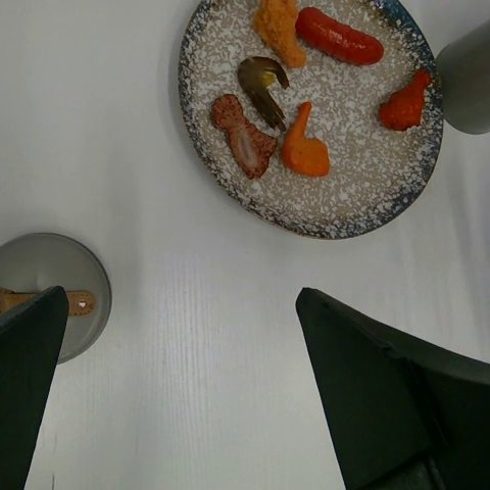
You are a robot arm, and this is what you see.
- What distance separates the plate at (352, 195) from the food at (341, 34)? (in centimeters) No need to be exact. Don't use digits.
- Fifteen centimetres.
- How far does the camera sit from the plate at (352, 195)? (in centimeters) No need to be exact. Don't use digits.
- Thirty-nine centimetres.
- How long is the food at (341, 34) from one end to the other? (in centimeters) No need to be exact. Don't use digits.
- Nine centimetres.
